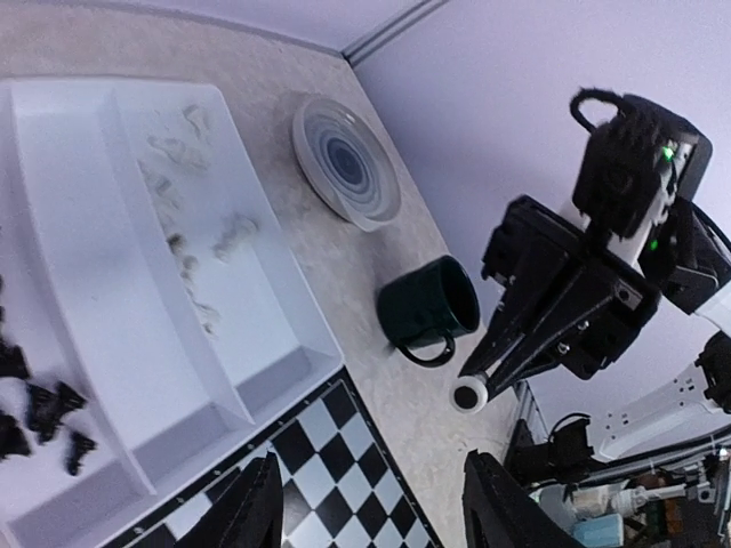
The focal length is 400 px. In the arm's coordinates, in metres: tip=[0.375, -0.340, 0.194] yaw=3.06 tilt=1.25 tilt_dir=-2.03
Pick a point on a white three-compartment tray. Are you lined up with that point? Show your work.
White three-compartment tray: at (120, 170)
Going straight down, the gripper lands at: (159, 485)
Error right in the picture ≈ -0.084 m
Error up in the picture ≈ 0.189 m
Picture right, in the arm's axes = (cos(yaw), sin(yaw)) = (cos(3.06), sin(3.06)) = (-0.997, 0.082)
Picture up, in the arm's axes = (-sin(yaw), cos(yaw)) = (-0.082, -0.997)
Move = error right × picture right + error up × picture up = -0.084 × (-0.997, 0.082) + 0.189 × (-0.082, -0.997) = (0.068, -0.195) m
Goal = tip + move = (0.375, -0.340) + (0.068, -0.195) = (0.443, -0.535) m
Distance to move = √(0.068² + (-0.195)²) = 0.207 m
Lined up (within 0.02 m)? 0.207 ≥ 0.02, so no
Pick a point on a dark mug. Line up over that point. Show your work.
Dark mug: at (427, 307)
Going straight down, the gripper lands at: (159, 485)
Error right in the picture ≈ 0.219 m
Error up in the picture ≈ 0.196 m
Picture right, in the arm's axes = (cos(yaw), sin(yaw)) = (cos(3.06), sin(3.06)) = (-0.997, 0.082)
Picture up, in the arm's axes = (-sin(yaw), cos(yaw)) = (-0.082, -0.997)
Move = error right × picture right + error up × picture up = 0.219 × (-0.997, 0.082) + 0.196 × (-0.082, -0.997) = (-0.234, -0.177) m
Goal = tip + move = (0.375, -0.340) + (-0.234, -0.177) = (0.141, -0.517) m
Distance to move = √((-0.234)² + (-0.177)²) = 0.293 m
Lined up already (within 0.02 m)? 0.293 ≥ 0.02, so no
